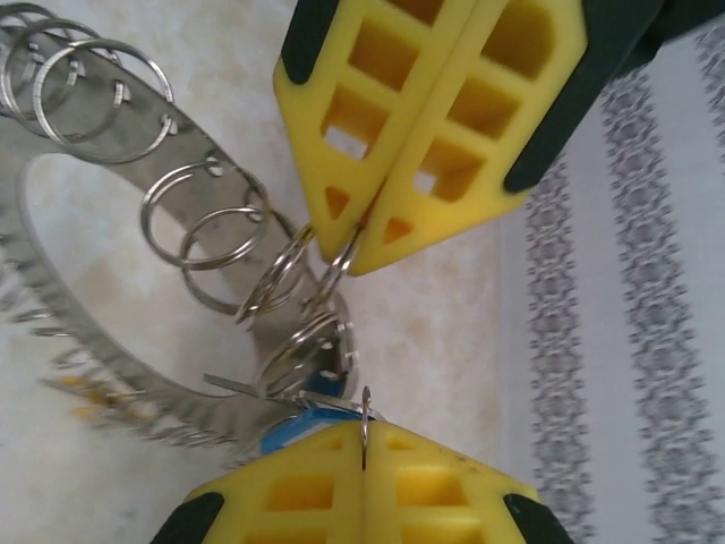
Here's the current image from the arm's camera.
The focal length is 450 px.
For this image, determine the depth of the surface at (658, 229).
=> about 61.8 cm
How far is the surface at (178, 460) from where the picture was taken?
=> about 26.6 cm
Identify the one closer to the camera: the surface at (697, 366) or the surface at (569, 150).
=> the surface at (697, 366)
Between the surface at (392, 93) and the surface at (684, 379), which is nearer the lens?
=> the surface at (392, 93)
From this vantage point, how far off is the surface at (477, 150)?
=> about 7.8 cm
what is distance between the surface at (658, 229) and the surface at (178, 460)
=> about 65.6 cm
